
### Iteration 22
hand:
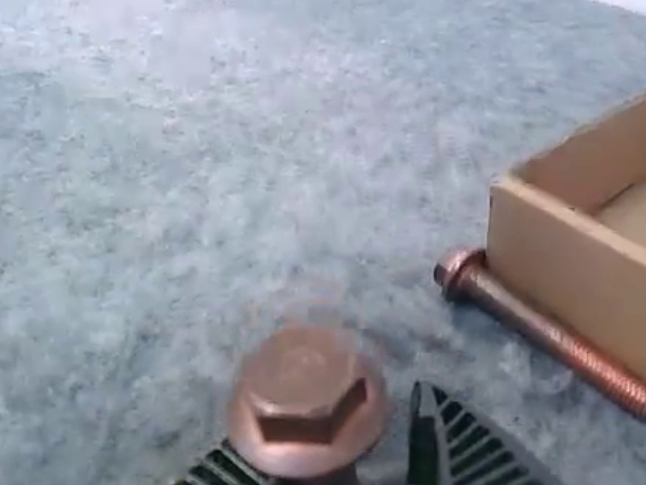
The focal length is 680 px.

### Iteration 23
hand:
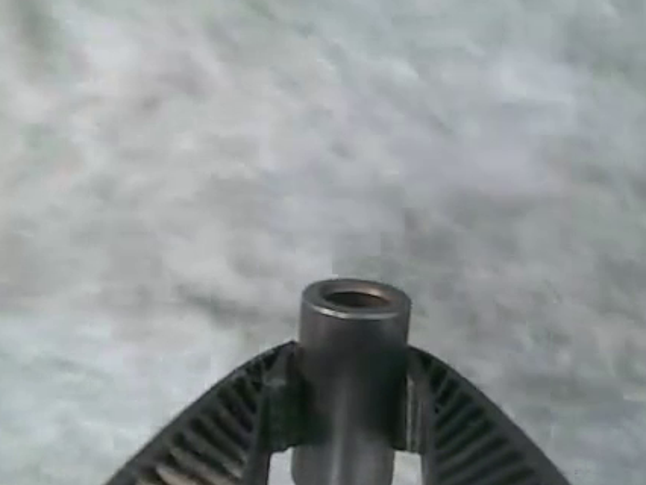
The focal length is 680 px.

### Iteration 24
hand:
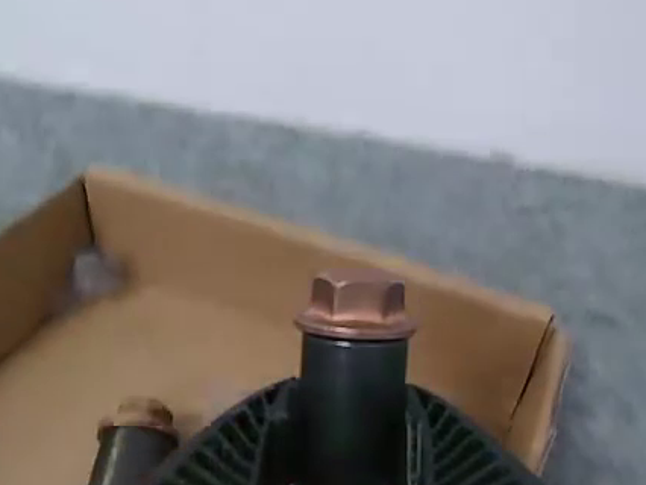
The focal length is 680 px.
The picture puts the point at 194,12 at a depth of 13 inches.
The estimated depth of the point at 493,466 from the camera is 4 inches.
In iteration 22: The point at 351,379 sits 4 inches from the camera.
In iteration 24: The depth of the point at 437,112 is 13 inches.
